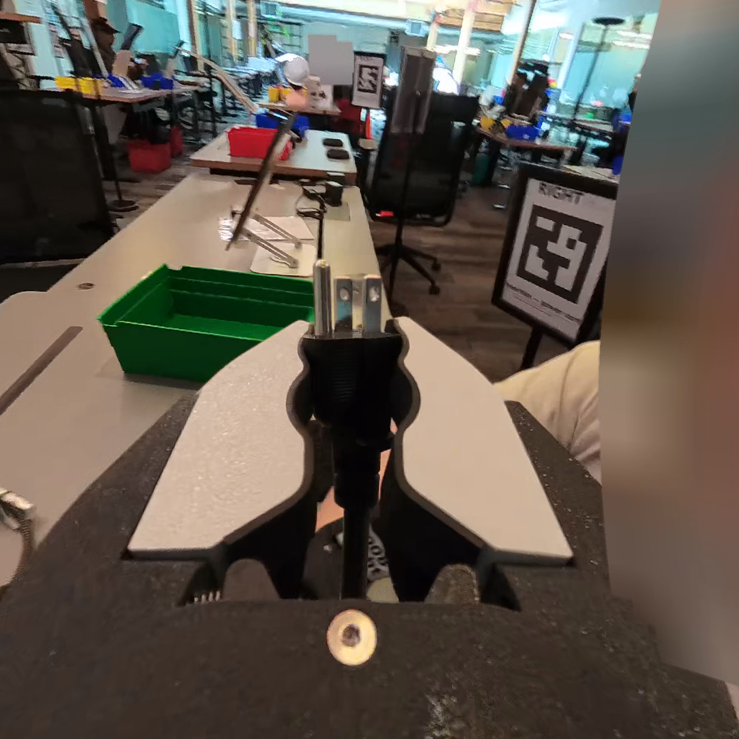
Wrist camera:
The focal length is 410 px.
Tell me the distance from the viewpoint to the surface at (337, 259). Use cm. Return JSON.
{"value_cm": 115.9}

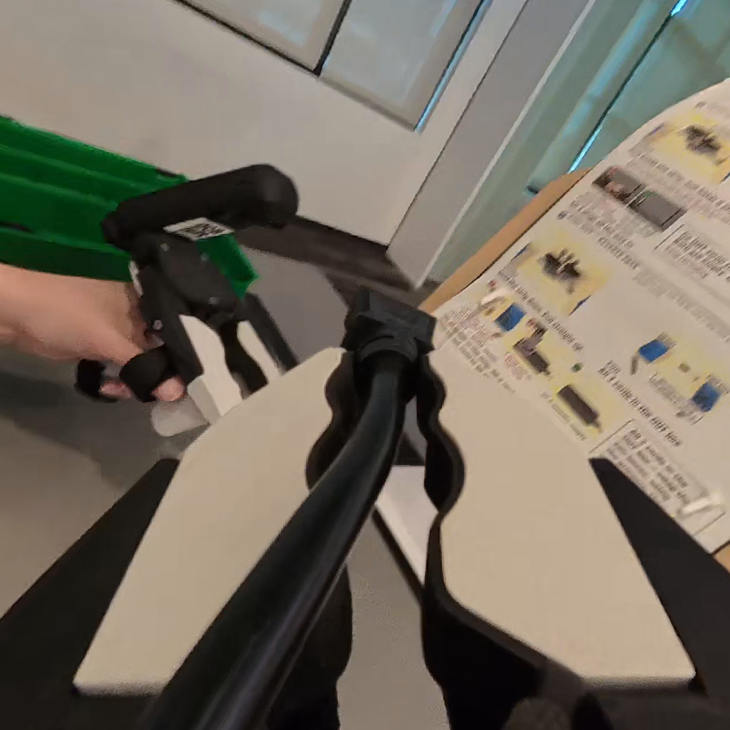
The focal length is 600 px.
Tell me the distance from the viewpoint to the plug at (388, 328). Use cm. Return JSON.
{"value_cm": 14.2}

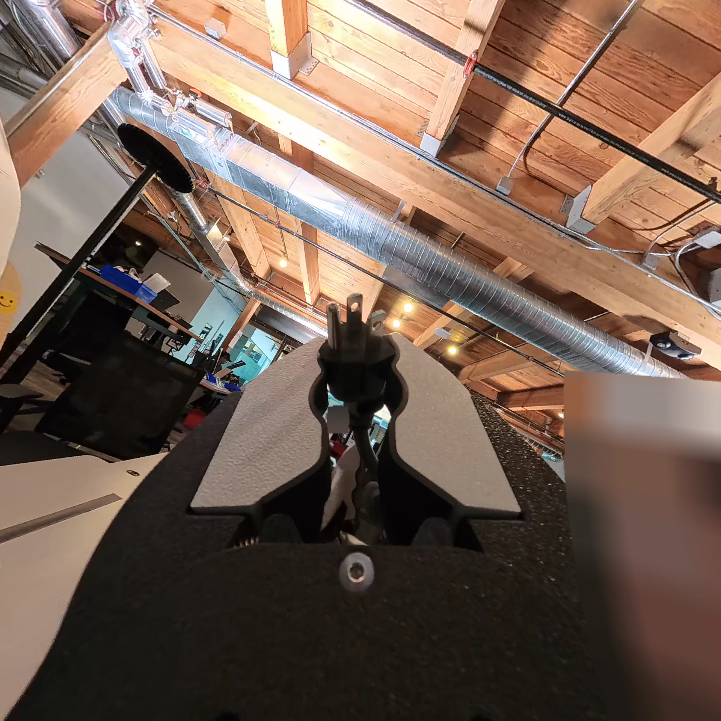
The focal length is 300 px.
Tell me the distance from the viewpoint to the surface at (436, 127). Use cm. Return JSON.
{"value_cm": 209.7}

